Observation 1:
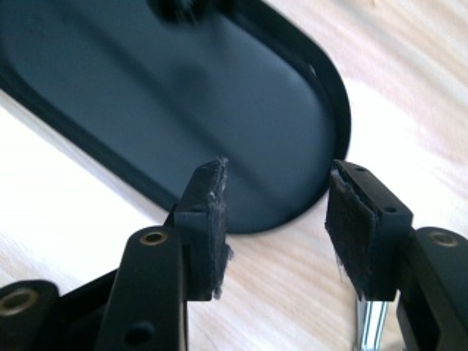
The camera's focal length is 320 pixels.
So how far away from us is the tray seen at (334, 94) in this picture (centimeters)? ~23.1 centimeters
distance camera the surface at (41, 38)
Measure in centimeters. ~24.0 centimeters
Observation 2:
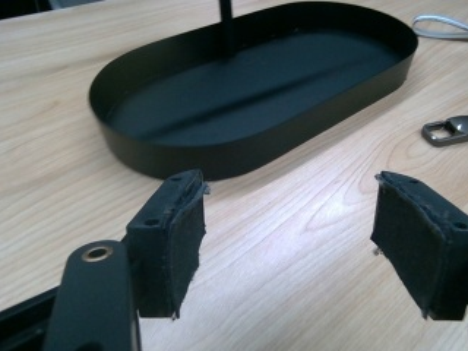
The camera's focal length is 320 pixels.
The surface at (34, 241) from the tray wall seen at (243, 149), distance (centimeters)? ~12.4 centimeters
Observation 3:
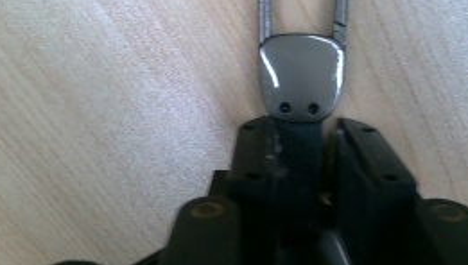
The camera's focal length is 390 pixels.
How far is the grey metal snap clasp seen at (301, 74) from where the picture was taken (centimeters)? ~8.1 centimeters
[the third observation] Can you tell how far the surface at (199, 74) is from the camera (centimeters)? ~10.3 centimeters
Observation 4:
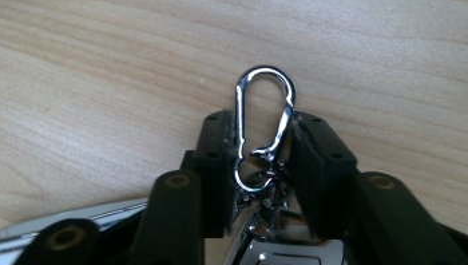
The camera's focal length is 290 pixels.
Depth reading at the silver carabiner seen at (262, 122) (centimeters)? ~10.5 centimeters
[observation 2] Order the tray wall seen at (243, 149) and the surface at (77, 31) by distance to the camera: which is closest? the tray wall seen at (243, 149)
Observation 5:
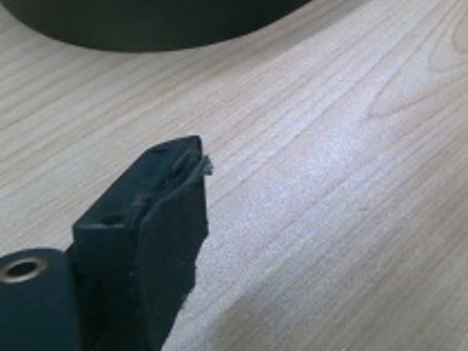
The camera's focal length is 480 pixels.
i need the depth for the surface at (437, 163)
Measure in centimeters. ~13.6 centimeters
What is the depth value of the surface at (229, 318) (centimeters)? ~12.0 centimeters
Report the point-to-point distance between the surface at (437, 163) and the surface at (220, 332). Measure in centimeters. ~7.7 centimeters
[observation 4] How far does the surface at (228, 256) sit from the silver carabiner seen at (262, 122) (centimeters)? ~5.1 centimeters
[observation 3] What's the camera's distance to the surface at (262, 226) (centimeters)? ~7.2 centimeters
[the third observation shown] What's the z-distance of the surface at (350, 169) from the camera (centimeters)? ~7.7 centimeters
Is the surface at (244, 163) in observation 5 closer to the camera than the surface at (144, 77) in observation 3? nope
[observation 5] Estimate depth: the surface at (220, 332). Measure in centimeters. ~11.9 centimeters
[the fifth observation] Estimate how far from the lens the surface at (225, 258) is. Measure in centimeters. ~12.9 centimeters
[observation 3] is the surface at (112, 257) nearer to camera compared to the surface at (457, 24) nope
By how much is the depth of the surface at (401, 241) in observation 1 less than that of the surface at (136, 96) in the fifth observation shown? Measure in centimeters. 9.0 centimeters
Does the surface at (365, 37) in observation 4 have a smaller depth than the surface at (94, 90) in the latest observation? yep
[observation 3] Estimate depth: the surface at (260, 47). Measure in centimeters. ~9.2 centimeters
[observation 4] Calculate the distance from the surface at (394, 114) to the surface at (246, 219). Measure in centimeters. ~6.8 centimeters
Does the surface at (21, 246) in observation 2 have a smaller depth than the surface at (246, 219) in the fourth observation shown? nope
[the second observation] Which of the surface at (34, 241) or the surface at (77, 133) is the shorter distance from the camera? the surface at (34, 241)
